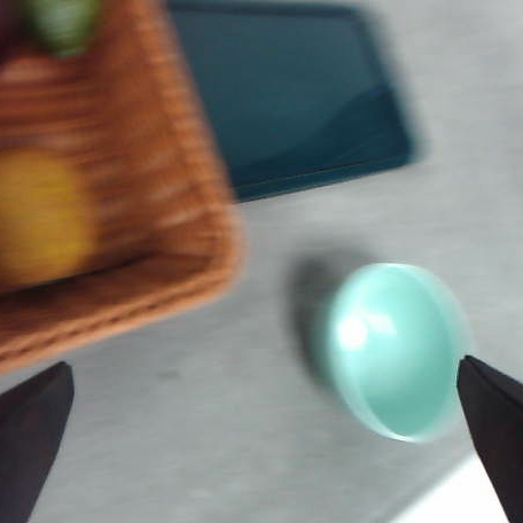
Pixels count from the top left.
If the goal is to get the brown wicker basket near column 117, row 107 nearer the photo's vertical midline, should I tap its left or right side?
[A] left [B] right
[A] left
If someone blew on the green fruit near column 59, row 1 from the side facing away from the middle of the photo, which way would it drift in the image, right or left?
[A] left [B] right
[B] right
